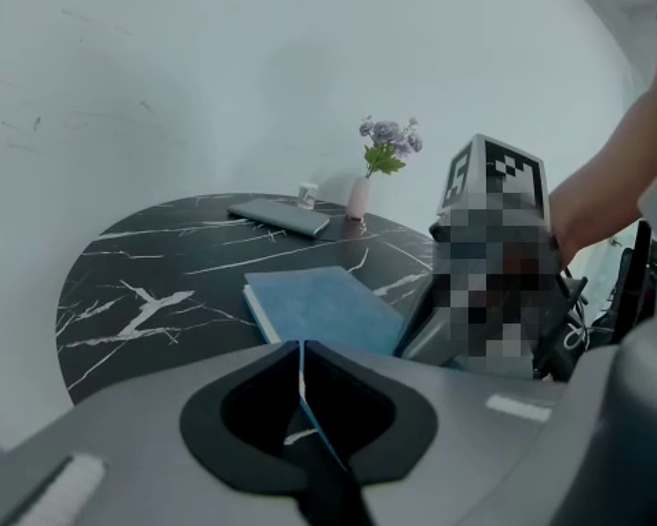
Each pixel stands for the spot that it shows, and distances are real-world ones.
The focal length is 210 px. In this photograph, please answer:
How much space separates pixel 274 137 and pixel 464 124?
28.32 inches

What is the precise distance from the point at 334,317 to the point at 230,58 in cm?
88.7

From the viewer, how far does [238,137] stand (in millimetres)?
622

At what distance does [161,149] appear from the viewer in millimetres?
364

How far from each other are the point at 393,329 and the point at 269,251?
21.9 centimetres

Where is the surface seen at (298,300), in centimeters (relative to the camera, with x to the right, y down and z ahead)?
(-3.3, 4.3, 22.8)

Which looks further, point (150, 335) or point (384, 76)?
point (384, 76)

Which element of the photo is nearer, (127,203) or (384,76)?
(127,203)

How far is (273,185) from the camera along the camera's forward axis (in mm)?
724

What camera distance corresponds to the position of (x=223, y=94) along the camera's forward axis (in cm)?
54.0

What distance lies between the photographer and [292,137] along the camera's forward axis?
65.1 centimetres

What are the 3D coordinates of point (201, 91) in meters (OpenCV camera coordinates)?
(-0.368, -0.509, 0.426)

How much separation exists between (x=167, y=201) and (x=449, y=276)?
623 millimetres

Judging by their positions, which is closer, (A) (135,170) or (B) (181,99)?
(A) (135,170)

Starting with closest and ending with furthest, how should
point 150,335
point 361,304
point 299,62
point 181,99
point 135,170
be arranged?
point 150,335
point 361,304
point 135,170
point 181,99
point 299,62

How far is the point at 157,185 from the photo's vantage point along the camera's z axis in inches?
15.33

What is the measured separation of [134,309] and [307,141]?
2.347ft

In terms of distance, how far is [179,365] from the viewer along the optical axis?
131 millimetres

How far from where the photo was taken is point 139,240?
255mm

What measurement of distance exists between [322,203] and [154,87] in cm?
61.2

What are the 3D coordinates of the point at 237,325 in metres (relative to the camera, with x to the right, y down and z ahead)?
(-0.085, 0.062, 0.184)

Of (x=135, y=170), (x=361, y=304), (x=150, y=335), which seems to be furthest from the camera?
(x=135, y=170)

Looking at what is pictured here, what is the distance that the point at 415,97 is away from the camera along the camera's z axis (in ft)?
1.917
